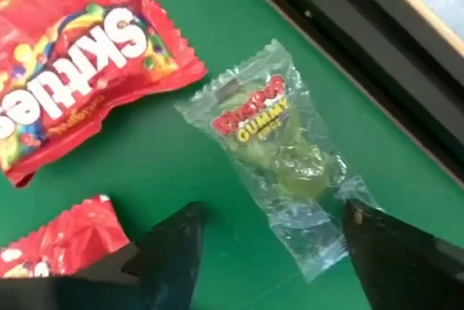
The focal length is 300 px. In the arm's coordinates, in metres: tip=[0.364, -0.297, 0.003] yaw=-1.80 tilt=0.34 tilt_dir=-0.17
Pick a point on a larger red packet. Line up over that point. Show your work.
Larger red packet: pixel (67, 69)
Spot straight below the gripper: (271, 219)
Error right in the image ~ -0.065 m
Error up in the image ~ 0.050 m
Image right, in the arm's axes = (cos(yaw), sin(yaw)) = (cos(-1.80), sin(-1.80)) = (-0.227, -0.974)
Image up, in the arm's axes = (-sin(yaw), cos(yaw)) = (0.974, -0.227)
Move = error right * image right + error up * image up = -0.065 * (-0.227, -0.974) + 0.050 * (0.974, -0.227) = (0.063, 0.052) m
New position = tip + move = (0.364, -0.297) + (0.063, 0.052) = (0.427, -0.245) m
Distance to move = sqrt(0.063**2 + 0.052**2) = 0.082 m
Lined up to begin with (within 0.02 m)? 0.082 >= 0.02, so no
